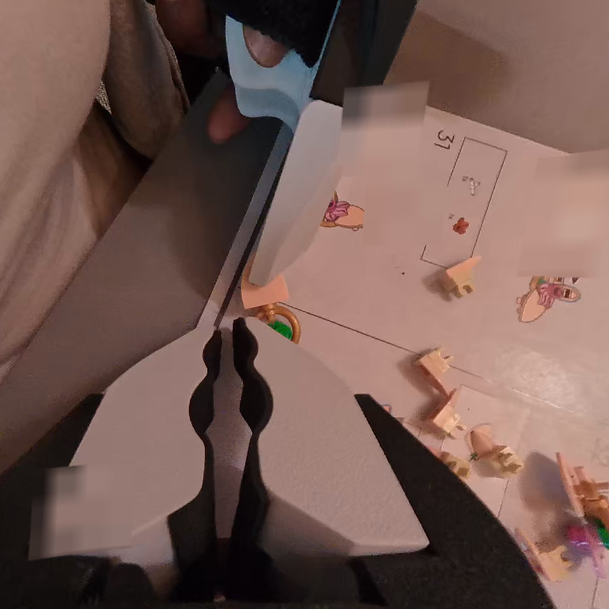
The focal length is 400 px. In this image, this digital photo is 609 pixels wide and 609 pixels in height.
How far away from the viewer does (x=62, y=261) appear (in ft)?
0.476

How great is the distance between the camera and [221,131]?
155mm

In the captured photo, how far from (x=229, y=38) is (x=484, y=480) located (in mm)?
160

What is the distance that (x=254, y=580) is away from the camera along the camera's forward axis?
0.401 ft

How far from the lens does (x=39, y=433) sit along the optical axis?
0.416 feet

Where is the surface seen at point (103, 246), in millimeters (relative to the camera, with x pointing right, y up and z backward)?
(-81, 22, -152)

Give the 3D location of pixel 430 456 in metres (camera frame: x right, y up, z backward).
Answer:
(0.024, -0.031, -0.081)

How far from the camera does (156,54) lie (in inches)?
6.41

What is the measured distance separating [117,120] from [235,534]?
170 millimetres

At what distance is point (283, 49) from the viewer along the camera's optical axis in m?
0.120

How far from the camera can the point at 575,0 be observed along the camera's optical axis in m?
0.213

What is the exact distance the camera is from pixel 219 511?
12.8 cm

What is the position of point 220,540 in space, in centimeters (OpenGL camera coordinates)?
(-2.9, -8.1, -12.5)

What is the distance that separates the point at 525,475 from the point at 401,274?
3.23 inches

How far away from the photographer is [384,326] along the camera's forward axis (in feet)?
0.515
